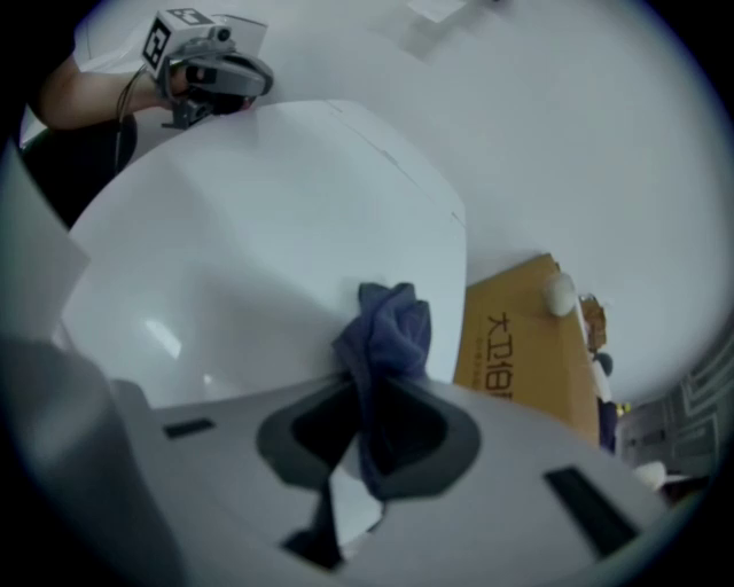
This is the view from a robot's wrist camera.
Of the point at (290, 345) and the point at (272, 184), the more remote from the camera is the point at (272, 184).
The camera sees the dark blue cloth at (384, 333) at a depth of 0.111 meters.
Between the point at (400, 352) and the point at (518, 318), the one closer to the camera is the point at (400, 352).
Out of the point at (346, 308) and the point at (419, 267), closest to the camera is the point at (346, 308).
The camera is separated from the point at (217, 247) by 0.088 meters.
